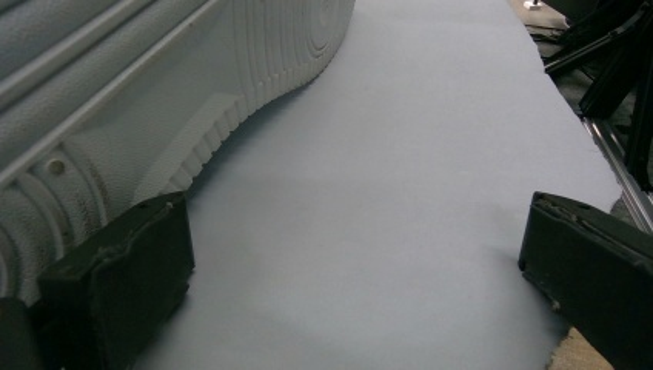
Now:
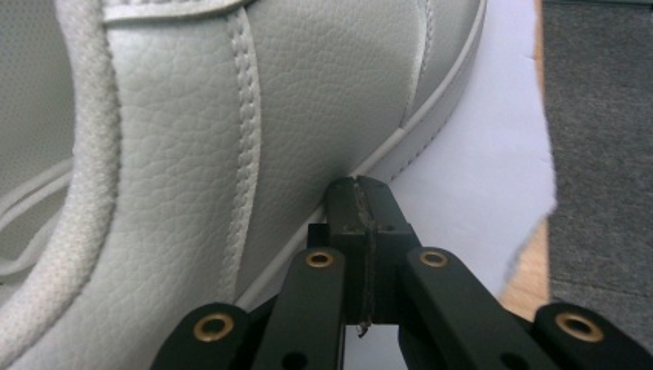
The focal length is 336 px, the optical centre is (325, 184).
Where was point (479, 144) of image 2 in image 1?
[517, 139]
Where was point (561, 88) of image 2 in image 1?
hidden
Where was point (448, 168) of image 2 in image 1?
[490, 160]
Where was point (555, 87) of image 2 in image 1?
hidden
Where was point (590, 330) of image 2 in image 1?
on the gripper
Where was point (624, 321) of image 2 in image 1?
out of view
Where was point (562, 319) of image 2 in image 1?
on the gripper
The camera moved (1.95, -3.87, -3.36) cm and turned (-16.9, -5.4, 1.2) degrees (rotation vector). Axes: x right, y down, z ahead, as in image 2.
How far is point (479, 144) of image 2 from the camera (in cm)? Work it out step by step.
Match in image 1: (517, 139)
Lens distortion: small
Without the rotation = (517, 139) rotated by (16.9, 5.4, -1.2) degrees = (581, 18)
Disparity in y = 18 − 144 = -126 px
Pixels from centre = 18 − 184 = -166 px
Depth = (focal length × move down − pixels from centre × move ahead) / disparity = (336 × (-3.87) − (-166) × (-3.36)) / (-126) = (-1300.32 − 557.76) / (-126) = -1858.08 / (-126) = 14.7 cm
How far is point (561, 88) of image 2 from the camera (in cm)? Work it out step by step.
Match in image 1: hidden, so can't triangulate
Estimated depth ≈ 93.7 cm
